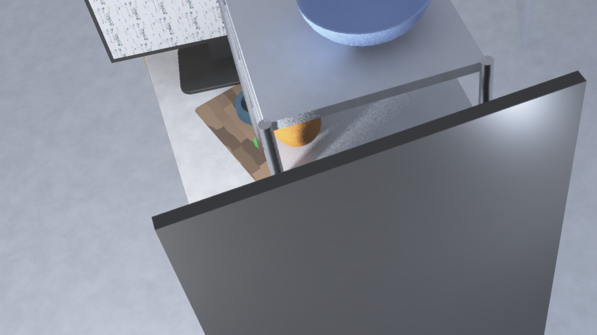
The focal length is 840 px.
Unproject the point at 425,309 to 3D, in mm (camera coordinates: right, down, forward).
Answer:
(194, 217, 1278)

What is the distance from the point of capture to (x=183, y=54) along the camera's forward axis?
198.2cm

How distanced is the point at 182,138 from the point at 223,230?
86.5 cm

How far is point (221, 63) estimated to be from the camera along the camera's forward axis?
76.57 inches

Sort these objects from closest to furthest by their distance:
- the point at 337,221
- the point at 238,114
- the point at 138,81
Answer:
the point at 337,221 < the point at 238,114 < the point at 138,81

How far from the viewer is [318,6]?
1175 millimetres

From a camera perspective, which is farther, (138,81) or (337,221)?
(138,81)

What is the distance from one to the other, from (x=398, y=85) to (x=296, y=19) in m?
0.20

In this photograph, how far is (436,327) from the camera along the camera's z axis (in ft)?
4.37

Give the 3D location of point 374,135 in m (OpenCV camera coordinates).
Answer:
(0.110, -0.046, 1.207)

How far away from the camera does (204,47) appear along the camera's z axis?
78.27 inches

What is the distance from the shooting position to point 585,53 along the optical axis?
2691 millimetres

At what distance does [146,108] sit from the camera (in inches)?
111.22

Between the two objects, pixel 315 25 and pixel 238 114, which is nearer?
pixel 315 25

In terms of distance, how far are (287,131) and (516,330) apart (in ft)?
1.88

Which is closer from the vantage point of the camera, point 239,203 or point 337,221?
point 239,203

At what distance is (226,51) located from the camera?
6.373 feet

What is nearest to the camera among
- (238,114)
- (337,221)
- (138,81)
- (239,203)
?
(239,203)

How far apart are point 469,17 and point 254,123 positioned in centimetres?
144.0

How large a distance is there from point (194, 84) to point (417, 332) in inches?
33.67

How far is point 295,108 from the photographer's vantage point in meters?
1.08

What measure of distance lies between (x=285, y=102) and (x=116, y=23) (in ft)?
2.81

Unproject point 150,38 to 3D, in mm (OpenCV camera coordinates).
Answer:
(-331, -288, 1868)
